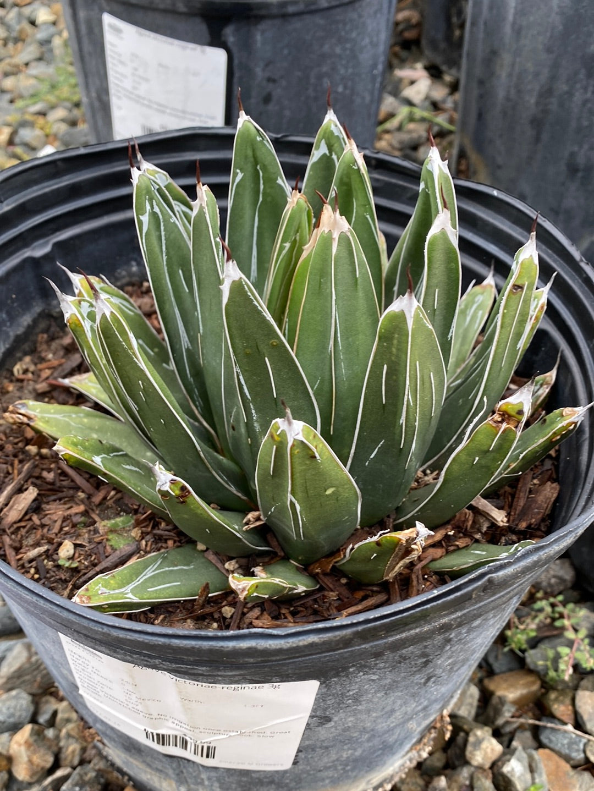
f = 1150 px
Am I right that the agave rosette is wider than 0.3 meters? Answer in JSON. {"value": false}
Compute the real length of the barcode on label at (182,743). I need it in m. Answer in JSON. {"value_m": 0.031}
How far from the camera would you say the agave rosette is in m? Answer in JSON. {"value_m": 0.434}
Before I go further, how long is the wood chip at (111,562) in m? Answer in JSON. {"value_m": 0.032}
